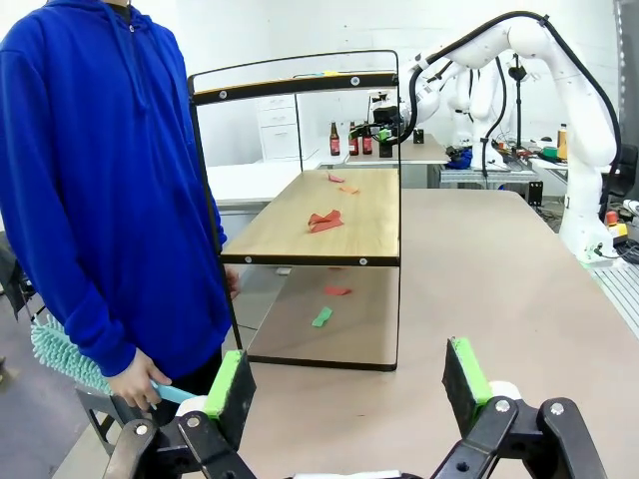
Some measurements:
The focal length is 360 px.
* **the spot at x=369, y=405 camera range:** 38.4 centimetres.
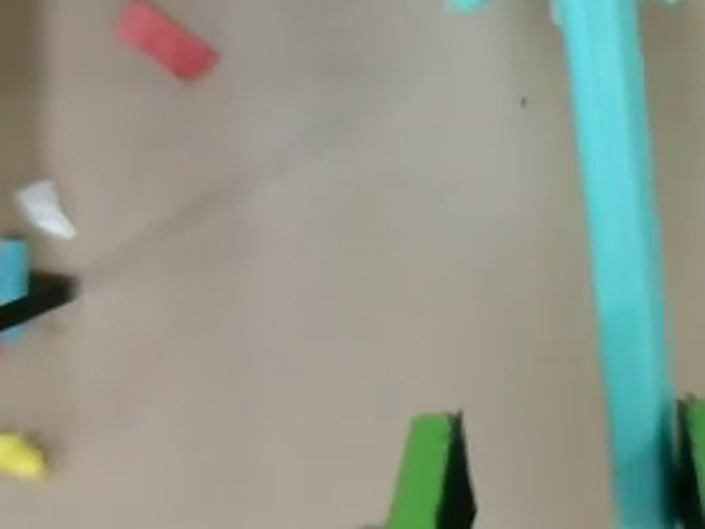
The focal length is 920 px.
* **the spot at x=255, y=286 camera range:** 41.4 centimetres.
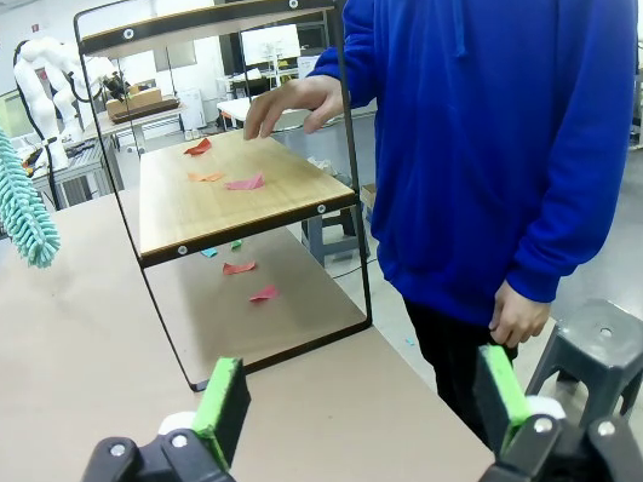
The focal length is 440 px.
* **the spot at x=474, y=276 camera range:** 54.7 centimetres.
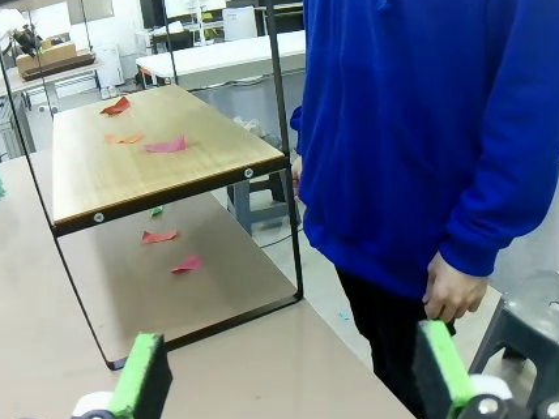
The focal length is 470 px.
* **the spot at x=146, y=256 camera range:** 58.7 centimetres.
